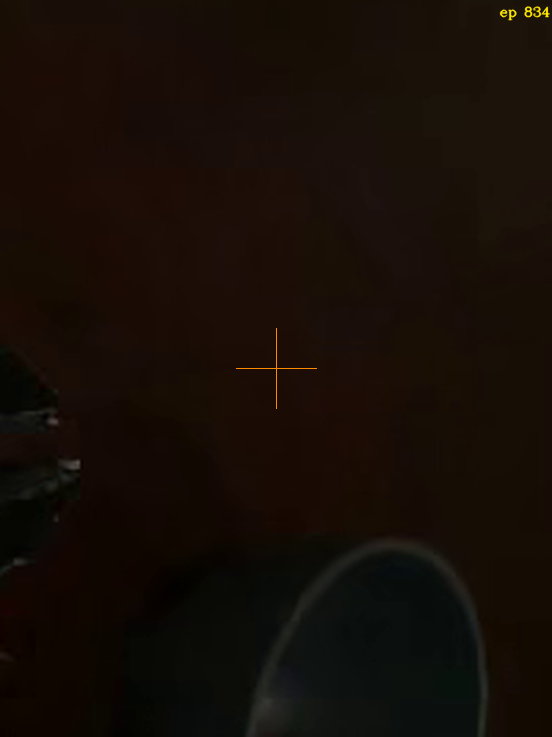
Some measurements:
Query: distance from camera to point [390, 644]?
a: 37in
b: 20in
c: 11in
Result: c
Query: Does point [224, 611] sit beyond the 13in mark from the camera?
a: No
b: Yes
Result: a
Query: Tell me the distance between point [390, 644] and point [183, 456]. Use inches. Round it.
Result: 3in
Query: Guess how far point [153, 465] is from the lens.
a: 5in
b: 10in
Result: b
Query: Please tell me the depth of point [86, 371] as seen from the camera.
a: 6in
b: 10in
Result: b
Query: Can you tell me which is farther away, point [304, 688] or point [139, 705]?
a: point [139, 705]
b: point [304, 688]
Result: b
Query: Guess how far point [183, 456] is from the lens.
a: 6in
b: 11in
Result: b
